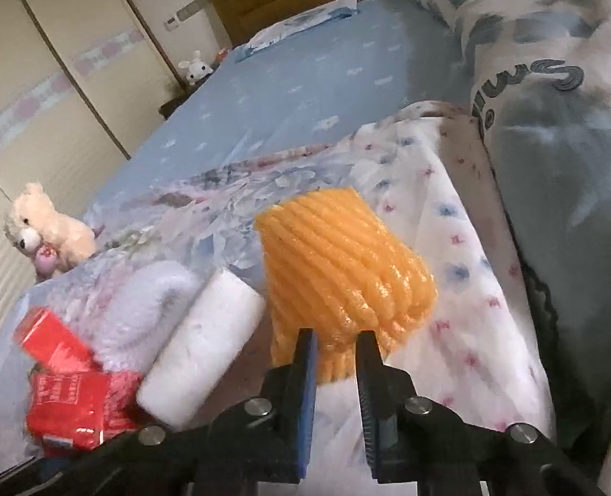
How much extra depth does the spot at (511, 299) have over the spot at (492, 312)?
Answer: The gap is 3.6 cm.
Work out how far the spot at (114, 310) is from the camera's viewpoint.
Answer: Its depth is about 17.9 cm.
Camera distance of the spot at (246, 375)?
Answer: That's 16.5 cm.
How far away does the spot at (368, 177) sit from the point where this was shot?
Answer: 23.6 cm from the camera.
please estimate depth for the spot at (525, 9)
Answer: 33.6 cm, roughly.
